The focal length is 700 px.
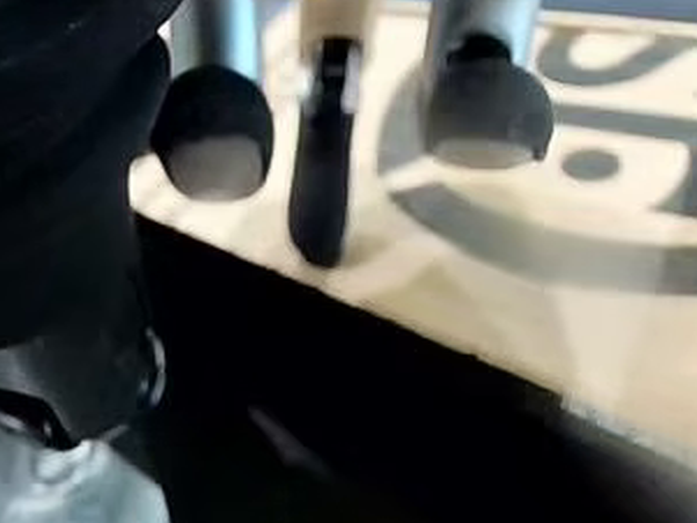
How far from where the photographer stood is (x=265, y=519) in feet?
0.41

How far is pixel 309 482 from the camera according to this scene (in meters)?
0.13

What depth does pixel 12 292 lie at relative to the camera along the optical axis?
6.8 cm

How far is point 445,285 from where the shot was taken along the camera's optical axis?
0.14 m

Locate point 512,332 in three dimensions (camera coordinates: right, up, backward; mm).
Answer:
(28, -12, -130)

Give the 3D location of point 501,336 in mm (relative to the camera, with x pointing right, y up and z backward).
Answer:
(25, -12, -129)

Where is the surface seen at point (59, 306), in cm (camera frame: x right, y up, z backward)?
(-3.2, -0.5, -7.4)

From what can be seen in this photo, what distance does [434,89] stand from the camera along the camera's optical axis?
4.91 inches

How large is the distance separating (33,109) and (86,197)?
1.2cm

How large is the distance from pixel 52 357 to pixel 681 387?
0.314 feet

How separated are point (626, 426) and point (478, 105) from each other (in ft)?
0.17

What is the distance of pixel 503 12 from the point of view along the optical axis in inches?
4.60

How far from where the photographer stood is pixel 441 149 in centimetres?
12.4

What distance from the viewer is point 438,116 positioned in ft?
0.40

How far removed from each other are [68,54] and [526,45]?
9.0cm

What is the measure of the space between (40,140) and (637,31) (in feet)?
0.60

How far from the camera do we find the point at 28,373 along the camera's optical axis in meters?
0.08
